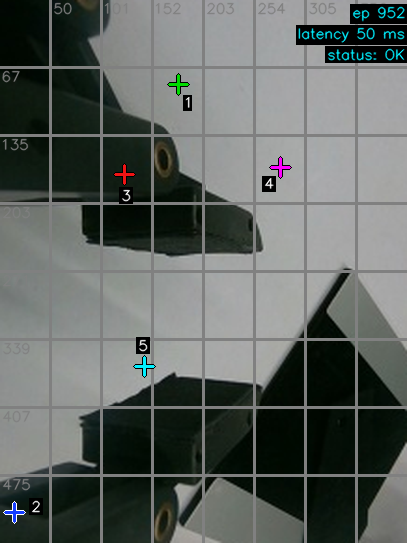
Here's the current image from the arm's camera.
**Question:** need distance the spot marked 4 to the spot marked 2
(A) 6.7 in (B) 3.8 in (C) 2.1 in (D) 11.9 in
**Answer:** A

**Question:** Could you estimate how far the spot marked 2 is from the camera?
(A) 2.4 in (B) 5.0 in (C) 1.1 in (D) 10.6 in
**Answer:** A

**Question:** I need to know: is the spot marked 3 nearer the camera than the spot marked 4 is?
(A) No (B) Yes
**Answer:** B

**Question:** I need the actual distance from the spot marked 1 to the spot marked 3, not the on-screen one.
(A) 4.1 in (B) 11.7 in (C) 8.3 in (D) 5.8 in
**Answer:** A

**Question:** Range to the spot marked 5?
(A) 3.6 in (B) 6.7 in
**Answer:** B

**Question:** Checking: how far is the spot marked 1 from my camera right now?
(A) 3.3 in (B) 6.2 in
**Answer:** B

